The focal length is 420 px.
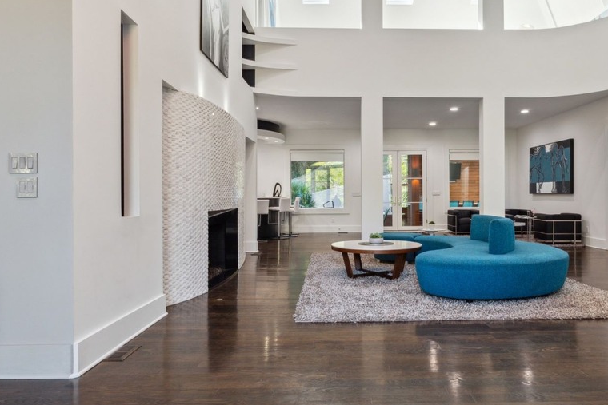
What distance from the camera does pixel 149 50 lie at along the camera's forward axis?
3630 millimetres

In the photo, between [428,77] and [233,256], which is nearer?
[233,256]

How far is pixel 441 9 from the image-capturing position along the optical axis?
35.9ft

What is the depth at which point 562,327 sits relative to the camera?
128 inches

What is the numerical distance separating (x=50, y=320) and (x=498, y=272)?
3.66 m

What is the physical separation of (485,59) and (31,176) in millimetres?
7248

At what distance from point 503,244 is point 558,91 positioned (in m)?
4.64

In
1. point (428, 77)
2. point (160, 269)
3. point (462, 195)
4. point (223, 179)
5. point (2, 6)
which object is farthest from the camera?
point (462, 195)

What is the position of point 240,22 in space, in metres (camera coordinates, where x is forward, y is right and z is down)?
(6.66, -0.98, -2.85)

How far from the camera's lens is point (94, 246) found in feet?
9.30

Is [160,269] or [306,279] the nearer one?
[160,269]

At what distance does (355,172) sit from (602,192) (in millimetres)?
5839

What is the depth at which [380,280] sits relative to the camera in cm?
511

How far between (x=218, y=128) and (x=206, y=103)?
408mm

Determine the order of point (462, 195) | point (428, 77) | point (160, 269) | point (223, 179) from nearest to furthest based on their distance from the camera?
point (160, 269) → point (223, 179) → point (428, 77) → point (462, 195)

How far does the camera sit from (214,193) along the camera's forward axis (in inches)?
196

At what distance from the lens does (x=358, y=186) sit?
11.5m

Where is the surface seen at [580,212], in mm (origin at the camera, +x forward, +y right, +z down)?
(8310, 5799, 216)

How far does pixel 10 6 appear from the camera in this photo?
2631mm

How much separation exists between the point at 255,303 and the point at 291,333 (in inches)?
41.3

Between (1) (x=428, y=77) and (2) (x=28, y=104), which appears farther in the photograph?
(1) (x=428, y=77)

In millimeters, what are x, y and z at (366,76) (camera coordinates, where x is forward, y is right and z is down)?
(7479, 1165, -2294)

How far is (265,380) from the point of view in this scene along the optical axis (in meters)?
2.43
